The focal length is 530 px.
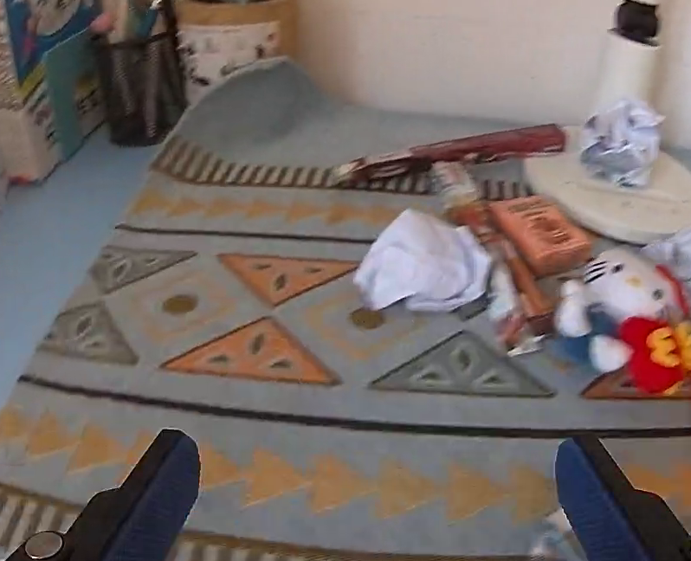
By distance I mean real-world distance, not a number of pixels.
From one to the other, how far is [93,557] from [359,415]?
166 mm

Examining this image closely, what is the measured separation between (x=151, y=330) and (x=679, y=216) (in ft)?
1.144

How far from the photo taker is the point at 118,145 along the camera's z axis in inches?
17.06

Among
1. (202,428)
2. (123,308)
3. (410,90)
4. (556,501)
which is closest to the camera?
(556,501)

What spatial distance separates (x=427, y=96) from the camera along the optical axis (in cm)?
45.4

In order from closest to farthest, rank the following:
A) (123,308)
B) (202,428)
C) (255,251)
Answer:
(202,428), (123,308), (255,251)

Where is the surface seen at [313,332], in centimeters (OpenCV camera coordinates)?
(-1.6, 2.6, 26.3)

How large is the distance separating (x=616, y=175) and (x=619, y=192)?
0.042 ft

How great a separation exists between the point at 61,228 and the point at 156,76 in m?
0.157

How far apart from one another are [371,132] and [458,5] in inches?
5.28

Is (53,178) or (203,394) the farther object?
(53,178)

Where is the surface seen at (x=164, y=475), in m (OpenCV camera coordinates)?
(-0.035, 0.037, 0.093)

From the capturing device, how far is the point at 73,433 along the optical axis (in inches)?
8.37

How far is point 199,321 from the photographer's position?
269mm

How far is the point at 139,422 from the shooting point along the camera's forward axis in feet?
0.720

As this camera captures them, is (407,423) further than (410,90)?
No

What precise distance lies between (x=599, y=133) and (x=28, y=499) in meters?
0.398

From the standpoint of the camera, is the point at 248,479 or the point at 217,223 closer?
the point at 248,479

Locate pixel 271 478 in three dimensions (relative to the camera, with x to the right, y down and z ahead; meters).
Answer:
(-0.030, 0.079, 0.202)

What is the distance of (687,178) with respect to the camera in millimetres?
366

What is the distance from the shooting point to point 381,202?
0.353 metres

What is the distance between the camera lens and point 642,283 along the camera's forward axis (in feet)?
0.774

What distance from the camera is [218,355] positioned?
9.87 inches
